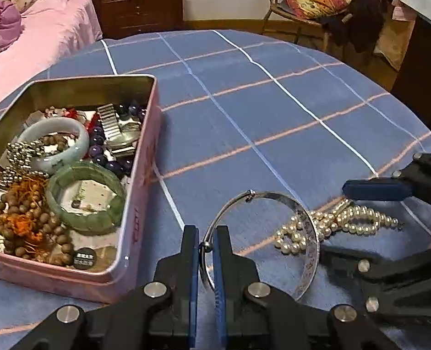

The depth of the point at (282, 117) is 291 millimeters.
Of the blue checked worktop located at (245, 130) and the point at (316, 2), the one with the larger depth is the point at (316, 2).
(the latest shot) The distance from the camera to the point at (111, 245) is 182 millimeters.
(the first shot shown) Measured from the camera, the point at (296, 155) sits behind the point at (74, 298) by 101 millimeters.
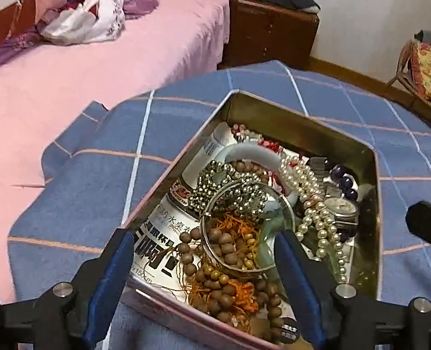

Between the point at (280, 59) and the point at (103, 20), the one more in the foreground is the point at (103, 20).
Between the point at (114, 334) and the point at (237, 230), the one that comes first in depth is the point at (114, 334).
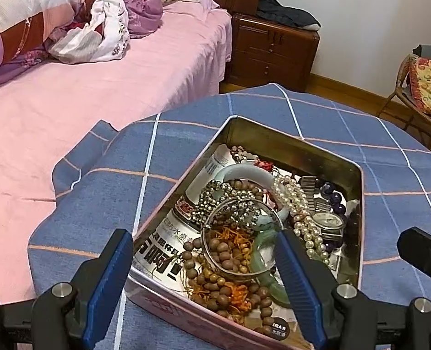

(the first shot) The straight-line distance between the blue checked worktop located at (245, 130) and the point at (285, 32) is 1836 millimeters.
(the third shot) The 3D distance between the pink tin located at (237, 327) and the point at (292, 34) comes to 1648 millimeters.
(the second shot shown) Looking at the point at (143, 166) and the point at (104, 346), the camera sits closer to the point at (104, 346).
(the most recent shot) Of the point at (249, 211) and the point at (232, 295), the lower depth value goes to the point at (232, 295).
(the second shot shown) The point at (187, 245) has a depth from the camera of 173 millimeters.
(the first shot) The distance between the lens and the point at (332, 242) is 195 millimeters.
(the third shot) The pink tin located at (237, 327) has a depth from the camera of 131 millimeters.
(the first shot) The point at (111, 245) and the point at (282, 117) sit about 210 millimeters from each other.
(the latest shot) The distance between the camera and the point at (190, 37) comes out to 1064 millimeters.
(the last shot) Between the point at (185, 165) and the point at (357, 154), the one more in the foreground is the point at (185, 165).
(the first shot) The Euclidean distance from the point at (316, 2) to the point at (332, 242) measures 1388 millimeters.
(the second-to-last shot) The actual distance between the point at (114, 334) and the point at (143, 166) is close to 130 millimeters.
